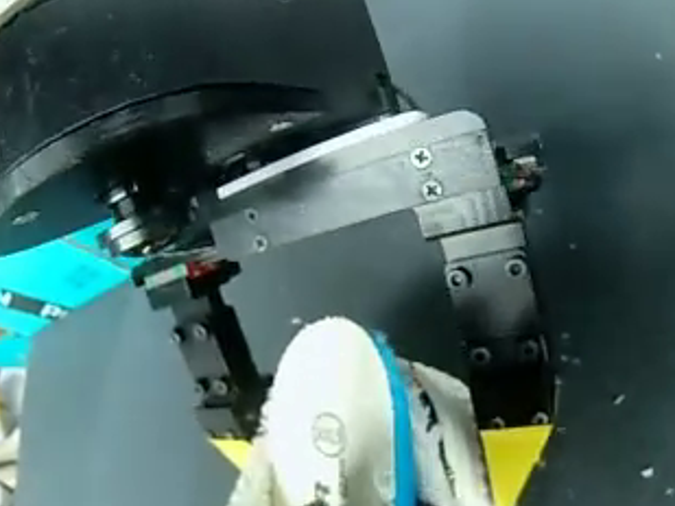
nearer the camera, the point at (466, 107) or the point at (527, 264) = point at (527, 264)
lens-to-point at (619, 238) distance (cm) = 14.6
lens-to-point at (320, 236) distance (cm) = 23.0
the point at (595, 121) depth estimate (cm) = 17.2
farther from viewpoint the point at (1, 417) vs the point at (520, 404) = point at (1, 417)
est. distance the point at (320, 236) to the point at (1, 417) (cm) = 199.7
